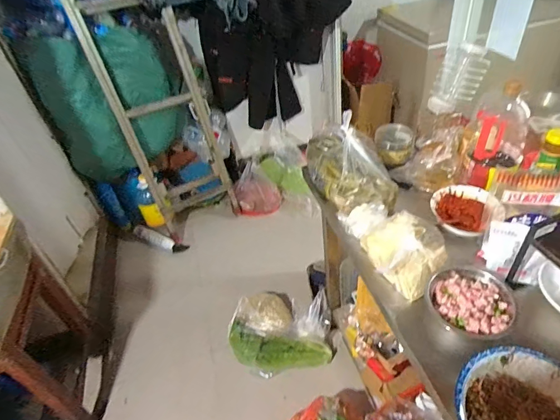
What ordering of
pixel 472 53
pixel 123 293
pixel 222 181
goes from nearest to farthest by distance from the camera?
pixel 472 53, pixel 123 293, pixel 222 181

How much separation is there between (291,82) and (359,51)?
1.966 feet

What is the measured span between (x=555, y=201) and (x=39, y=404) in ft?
5.329

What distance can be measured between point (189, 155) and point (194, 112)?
0.988 ft

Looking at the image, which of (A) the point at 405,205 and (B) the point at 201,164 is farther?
(B) the point at 201,164

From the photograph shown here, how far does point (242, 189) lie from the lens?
218.8 cm

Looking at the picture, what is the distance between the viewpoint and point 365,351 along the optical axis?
1277mm

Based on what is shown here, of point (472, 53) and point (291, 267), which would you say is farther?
point (291, 267)

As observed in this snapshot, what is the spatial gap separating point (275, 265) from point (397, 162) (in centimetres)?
131.2

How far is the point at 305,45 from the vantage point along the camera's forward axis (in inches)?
72.60

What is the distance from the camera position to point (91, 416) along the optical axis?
4.783 ft

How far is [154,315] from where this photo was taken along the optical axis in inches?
69.77

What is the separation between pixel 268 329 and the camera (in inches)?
59.58

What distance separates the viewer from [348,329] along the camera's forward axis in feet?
4.490

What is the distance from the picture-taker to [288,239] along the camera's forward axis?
7.213ft

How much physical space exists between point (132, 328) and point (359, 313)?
3.292ft

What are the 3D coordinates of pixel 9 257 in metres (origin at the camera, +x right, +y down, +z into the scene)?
(-0.784, 0.136, 1.149)

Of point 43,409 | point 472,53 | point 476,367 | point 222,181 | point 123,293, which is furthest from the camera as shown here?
point 222,181

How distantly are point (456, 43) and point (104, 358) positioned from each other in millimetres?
1675

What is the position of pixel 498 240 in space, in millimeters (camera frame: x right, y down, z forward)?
(405, 57, 679)

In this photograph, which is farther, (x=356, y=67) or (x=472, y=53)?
(x=356, y=67)

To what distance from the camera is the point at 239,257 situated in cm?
206.4

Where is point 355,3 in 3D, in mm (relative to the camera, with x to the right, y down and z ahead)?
(418, -1142, 2015)
